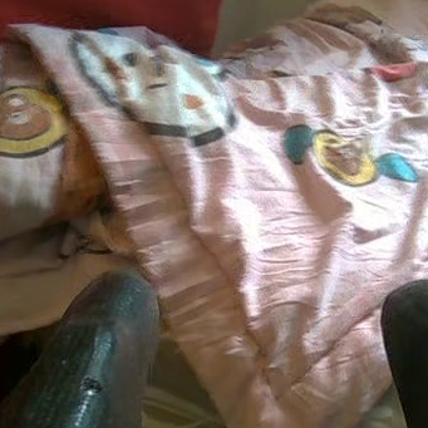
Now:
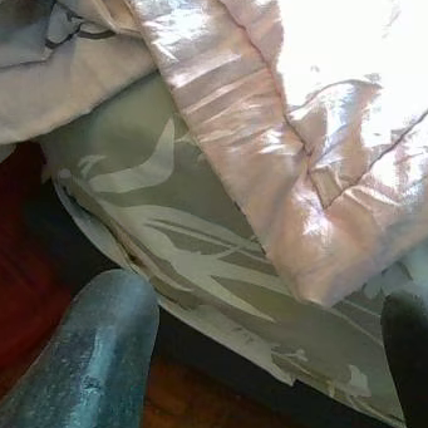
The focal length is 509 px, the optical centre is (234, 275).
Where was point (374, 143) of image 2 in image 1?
[312, 350]
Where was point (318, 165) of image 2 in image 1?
[271, 365]
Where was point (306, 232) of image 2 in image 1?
[263, 419]
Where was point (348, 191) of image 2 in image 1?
[294, 387]
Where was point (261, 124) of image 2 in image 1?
[227, 331]
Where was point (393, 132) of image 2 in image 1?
[326, 342]
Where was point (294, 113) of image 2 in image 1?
[252, 323]
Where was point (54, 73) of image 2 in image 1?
[61, 279]
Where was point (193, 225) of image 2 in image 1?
[168, 401]
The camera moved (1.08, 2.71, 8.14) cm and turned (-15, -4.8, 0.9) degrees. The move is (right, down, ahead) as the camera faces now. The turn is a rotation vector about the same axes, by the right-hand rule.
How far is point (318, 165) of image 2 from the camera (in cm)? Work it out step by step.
Same point in image 1: (271, 365)
Lens distortion: small
With the camera's turn undone = (271, 365) rotated by (15, 4.8, -0.9) degrees = (314, 230)
Disparity in y = 230 - 165 = 65 px
Pixels from centre = 230 - 275 = -45 px
Depth = (focal length × move down - pixels from centre × move ahead) / disparity = (509 × 2.71 - (-45) × 8.14) / 65 = (1379.39 - (-366.3)) / 65 = 1745.69 / 65 = 26.9 cm
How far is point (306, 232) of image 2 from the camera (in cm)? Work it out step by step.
Same point in image 1: (263, 419)
Lens distortion: small
With the camera's turn undone = (263, 419) rotated by (15, 4.8, -0.9) degrees = (306, 282)
Disparity in y = 282 - 232 = 50 px
Pixels from centre = 282 - 275 = 7 px
Depth = (focal length × move down - pixels from centre × move ahead) / disparity = (509 × 2.71 - 7 × 8.14) / 50 = (1379.39 - 56.98) / 50 = 1322.41 / 50 = 26.4 cm
